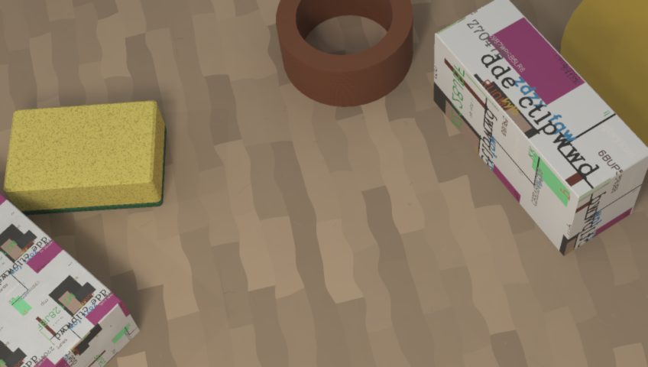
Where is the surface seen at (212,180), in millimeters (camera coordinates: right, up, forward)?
(-86, 2, 839)

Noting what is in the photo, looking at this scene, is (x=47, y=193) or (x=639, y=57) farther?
(x=639, y=57)

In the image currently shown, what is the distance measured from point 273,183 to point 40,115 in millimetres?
186

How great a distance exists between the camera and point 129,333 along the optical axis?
0.771m

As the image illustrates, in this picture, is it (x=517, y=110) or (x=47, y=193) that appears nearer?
(x=517, y=110)

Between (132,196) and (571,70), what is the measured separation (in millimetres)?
333

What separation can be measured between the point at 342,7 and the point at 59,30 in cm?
24.1

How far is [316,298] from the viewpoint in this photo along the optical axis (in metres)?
0.784

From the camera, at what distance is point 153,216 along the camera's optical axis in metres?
0.827

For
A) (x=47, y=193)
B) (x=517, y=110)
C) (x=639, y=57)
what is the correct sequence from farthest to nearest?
1. (x=639, y=57)
2. (x=47, y=193)
3. (x=517, y=110)

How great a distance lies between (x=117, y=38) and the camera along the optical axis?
915 mm

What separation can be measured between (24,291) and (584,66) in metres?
0.453

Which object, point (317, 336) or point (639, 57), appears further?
point (639, 57)

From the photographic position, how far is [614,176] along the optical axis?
716mm

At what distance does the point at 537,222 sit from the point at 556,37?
172 mm

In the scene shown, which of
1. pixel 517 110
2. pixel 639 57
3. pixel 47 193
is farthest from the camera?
pixel 639 57

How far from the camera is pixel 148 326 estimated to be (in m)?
0.783

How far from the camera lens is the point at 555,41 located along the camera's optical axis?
2.884 ft

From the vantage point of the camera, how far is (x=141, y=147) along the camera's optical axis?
2.663 feet

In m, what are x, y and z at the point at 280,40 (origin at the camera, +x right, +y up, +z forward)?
(-0.033, 0.110, 0.842)

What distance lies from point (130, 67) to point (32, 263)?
21.4cm

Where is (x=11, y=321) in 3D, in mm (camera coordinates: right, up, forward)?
(-211, -93, 733)

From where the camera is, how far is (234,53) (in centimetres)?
89.8
